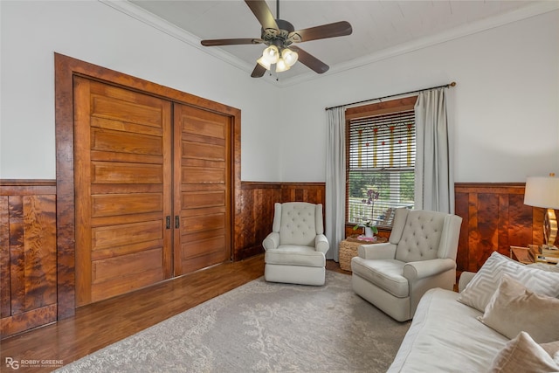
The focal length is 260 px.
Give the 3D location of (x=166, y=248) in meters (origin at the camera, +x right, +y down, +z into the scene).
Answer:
(-1.46, 0.80, 3.36)

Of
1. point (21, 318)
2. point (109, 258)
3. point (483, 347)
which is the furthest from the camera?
point (109, 258)

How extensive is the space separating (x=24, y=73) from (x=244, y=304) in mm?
2889

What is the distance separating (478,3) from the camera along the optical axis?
2.82 m

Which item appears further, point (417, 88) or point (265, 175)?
point (265, 175)

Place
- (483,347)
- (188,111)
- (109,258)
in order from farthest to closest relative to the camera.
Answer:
1. (188,111)
2. (109,258)
3. (483,347)

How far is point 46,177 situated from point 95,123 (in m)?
0.70

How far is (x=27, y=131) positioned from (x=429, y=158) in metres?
4.30

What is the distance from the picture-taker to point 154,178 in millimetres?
3205

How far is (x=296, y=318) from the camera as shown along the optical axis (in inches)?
95.7

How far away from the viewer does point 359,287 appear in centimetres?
282

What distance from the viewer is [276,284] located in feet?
10.7

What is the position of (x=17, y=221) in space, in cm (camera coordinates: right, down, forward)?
(-219, 29, 217)

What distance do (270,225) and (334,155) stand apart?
175 centimetres

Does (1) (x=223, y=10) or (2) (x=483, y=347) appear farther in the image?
(1) (x=223, y=10)

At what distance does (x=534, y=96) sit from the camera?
9.49 feet

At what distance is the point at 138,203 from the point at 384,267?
2829 millimetres

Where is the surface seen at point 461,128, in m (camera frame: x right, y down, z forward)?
(2.32, -0.73, 3.31)

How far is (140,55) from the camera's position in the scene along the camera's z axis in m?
2.96

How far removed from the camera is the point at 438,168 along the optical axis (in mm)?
3373

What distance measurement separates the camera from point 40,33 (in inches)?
90.3

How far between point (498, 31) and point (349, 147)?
7.30ft

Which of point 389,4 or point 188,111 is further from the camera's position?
point 188,111
